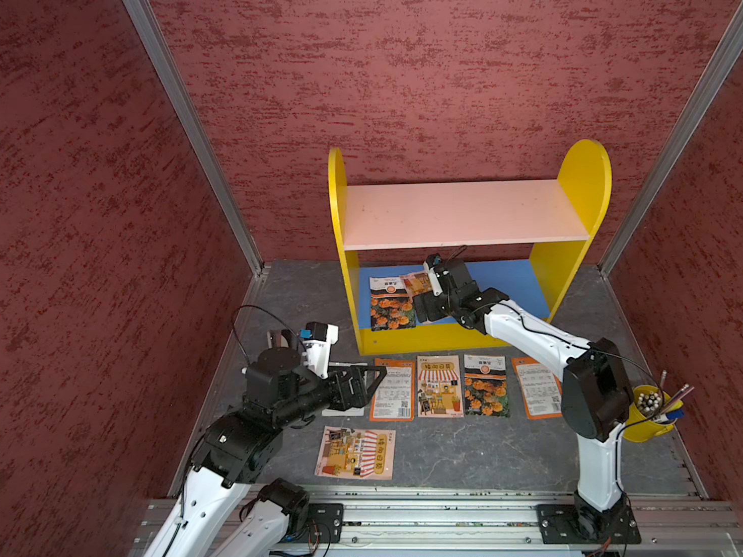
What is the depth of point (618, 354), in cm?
53.4
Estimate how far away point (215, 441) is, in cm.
46.4
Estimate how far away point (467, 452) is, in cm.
85.2
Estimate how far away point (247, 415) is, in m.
0.507
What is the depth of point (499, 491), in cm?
81.6
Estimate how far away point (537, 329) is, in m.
0.589
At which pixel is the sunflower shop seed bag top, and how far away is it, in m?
(440, 378), 0.966 m
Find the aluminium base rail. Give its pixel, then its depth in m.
(314, 525), 0.746 m
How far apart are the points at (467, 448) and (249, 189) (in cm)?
91.5
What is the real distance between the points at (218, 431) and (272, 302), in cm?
72.4
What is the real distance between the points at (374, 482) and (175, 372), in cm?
52.9
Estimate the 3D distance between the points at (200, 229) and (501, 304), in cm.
79.6
